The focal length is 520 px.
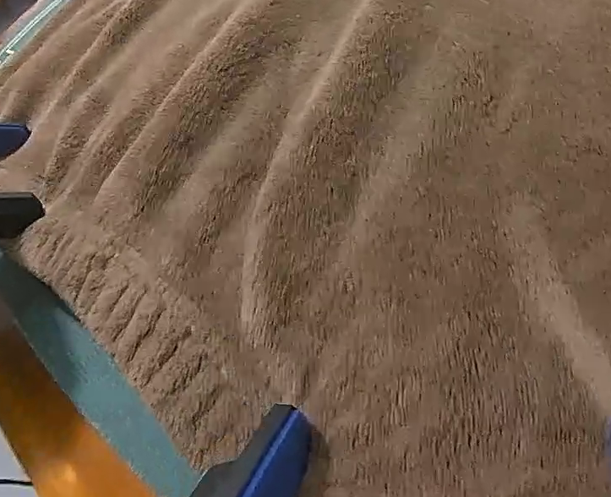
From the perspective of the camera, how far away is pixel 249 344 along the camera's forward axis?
5.25 inches

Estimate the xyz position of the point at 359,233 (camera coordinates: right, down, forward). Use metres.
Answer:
(0.014, -0.004, 0.138)

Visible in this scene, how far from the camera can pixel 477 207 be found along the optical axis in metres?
0.13

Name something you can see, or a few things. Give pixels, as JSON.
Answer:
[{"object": "sweater", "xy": [495, 125]}]

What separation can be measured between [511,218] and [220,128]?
100 mm

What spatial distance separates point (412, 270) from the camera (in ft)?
0.42

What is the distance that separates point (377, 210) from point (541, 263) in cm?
4.6

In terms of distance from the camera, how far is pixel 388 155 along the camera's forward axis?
0.481 feet

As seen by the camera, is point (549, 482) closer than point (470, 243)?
Yes

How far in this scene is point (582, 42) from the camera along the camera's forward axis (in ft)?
0.49

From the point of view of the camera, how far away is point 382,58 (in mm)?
163

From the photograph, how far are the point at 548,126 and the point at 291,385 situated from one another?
10.2cm

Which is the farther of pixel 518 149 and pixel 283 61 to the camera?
pixel 283 61

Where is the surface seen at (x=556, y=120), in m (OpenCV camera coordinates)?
(0.072, -0.039, 0.137)

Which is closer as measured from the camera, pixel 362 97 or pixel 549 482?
pixel 549 482

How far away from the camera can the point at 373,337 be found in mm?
125

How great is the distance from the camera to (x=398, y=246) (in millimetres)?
133

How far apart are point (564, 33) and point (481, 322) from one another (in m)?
0.11
